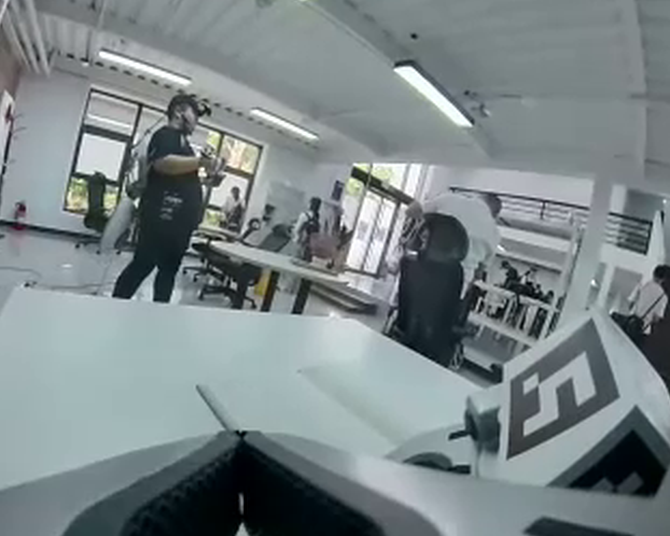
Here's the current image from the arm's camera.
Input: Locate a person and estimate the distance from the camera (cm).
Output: (171,192), 171.2 centimeters
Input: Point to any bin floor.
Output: No bin floor in view, so I can't say.
